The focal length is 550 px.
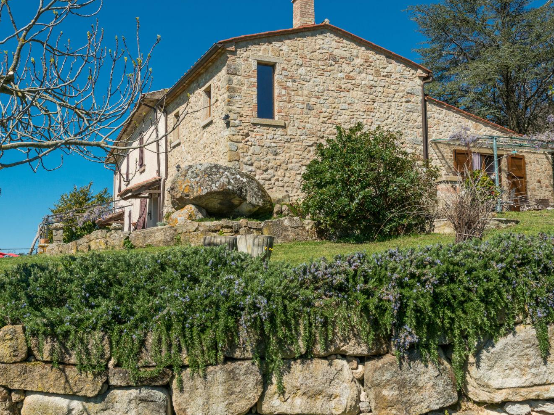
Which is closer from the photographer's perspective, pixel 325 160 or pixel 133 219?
pixel 325 160

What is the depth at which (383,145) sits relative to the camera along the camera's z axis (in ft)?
44.0

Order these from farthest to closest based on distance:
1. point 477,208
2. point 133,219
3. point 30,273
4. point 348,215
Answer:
1. point 133,219
2. point 348,215
3. point 477,208
4. point 30,273

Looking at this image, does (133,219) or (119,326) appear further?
(133,219)

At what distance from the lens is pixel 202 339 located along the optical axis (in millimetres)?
3819

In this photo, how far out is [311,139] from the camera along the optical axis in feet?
47.7

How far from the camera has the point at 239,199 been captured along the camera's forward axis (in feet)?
41.9

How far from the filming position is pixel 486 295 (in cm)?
413

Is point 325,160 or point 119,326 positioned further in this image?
point 325,160

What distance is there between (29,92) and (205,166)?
29.0 feet

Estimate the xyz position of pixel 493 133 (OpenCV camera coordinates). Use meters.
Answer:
(6.83, -2.34, 16.87)

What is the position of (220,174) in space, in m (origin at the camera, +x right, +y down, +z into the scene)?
(-1.29, -0.77, 12.70)

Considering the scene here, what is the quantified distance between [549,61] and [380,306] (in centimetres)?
2195

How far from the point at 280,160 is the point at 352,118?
2534 millimetres

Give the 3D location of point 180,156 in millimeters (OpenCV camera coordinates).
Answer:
(-2976, -1598, 17196)

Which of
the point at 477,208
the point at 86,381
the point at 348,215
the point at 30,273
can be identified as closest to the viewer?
the point at 86,381

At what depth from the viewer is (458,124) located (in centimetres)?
1645

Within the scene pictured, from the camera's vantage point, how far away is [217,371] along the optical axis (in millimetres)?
3831

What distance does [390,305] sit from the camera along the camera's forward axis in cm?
397

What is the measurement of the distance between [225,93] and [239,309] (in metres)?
10.5

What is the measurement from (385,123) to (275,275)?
1202 cm

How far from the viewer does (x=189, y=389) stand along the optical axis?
3822mm

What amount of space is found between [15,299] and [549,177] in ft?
58.1
